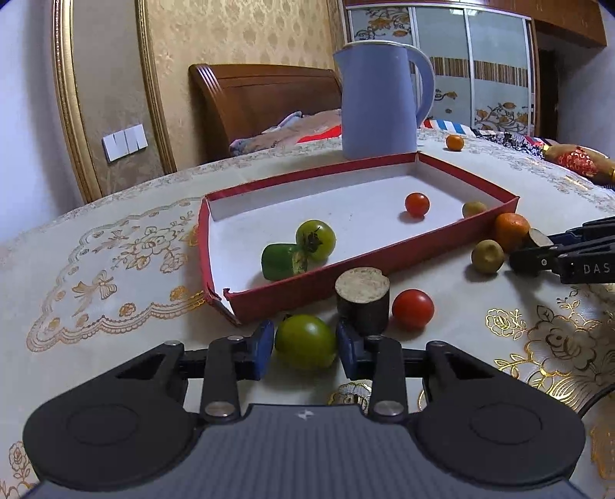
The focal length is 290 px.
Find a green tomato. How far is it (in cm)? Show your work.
Position in the image: (317, 238)
Endpoints: (301, 224), (331, 253)
Apparent span = √((331 − 301)² + (253 − 224)²) = 42 px
Physical span ≈ 3.4 cm
Distance = focal length × physical span / apparent span = 290 × 3.4 / 42 = 23.5 cm
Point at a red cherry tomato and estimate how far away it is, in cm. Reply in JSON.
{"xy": [413, 307], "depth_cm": 16.5}
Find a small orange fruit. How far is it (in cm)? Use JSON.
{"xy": [511, 231], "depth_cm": 22.0}
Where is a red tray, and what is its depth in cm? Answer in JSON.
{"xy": [359, 198], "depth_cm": 34.6}
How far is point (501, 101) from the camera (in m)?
2.474
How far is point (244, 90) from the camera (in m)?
1.260
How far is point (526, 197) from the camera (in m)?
0.330
